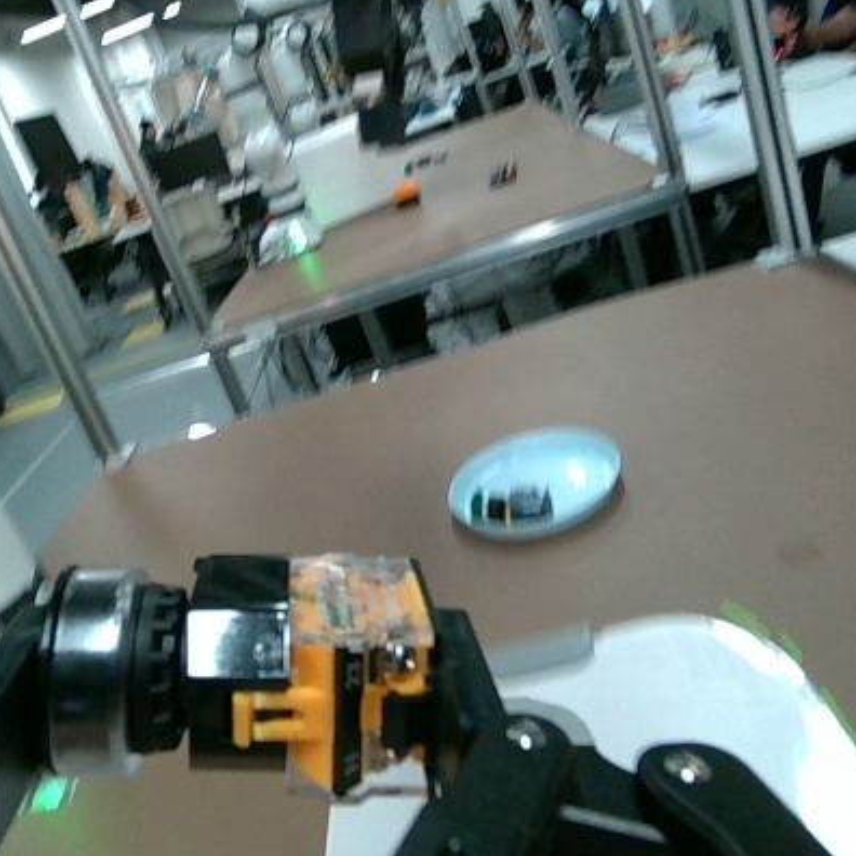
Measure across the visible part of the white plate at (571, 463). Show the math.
Actual size ≈ 18.3 cm
Edge pixels: (451, 505), (619, 463)
Size in the image = √((619 − 451)² + (505 − 463)²) = 173 px
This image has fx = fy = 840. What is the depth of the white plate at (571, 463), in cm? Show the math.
Distance = focal length × actual size ÷ size in the image = 840 × 18.3 ÷ 173 = 88.9 cm
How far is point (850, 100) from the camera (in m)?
2.05
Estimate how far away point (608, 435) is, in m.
0.97
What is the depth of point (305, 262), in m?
2.61
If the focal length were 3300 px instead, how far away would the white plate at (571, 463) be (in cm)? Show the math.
Distance = focal length × actual size ÷ size in the image = 3300 × 18.3 ÷ 173 = 349.1 cm
